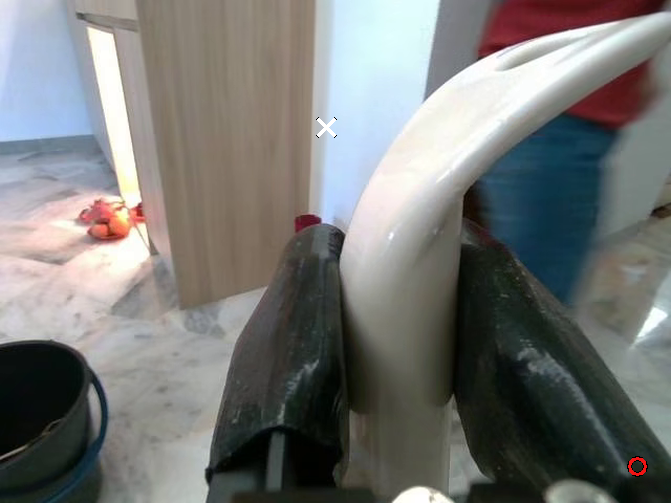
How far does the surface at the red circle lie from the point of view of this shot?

0.072 m.

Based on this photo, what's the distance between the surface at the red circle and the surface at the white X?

~1.194 m

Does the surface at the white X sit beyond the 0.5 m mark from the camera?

yes

